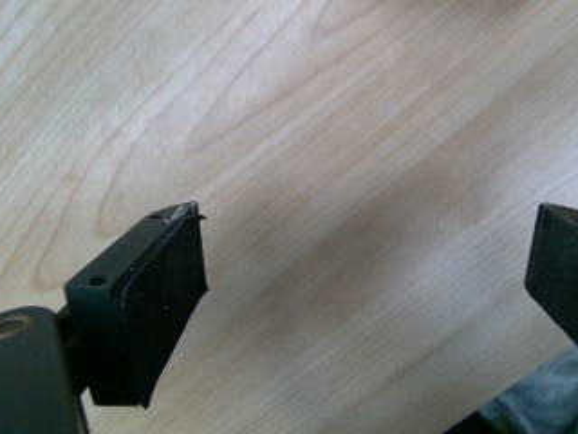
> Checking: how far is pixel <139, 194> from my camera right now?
~127 millimeters
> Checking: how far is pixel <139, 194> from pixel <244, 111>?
~42 millimeters
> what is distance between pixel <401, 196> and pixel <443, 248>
~22 millimeters
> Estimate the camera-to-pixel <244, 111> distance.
~117 millimeters
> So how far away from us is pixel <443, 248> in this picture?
~120 millimeters
